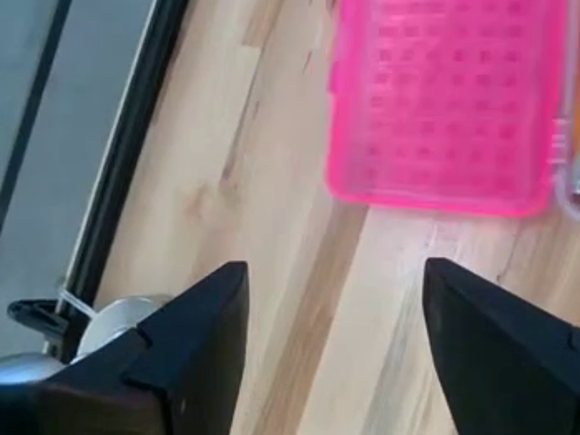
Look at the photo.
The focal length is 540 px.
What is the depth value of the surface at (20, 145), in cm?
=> I'd say 186.8 cm.
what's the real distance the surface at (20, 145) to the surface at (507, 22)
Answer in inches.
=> I'd say 73.9 in.
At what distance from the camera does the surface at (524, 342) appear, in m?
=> Roughly 0.070 m from the viewpoint.
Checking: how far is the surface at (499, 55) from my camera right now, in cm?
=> Close to 34.1 cm.
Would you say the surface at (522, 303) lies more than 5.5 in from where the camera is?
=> Nope.
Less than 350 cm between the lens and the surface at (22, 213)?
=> Yep.
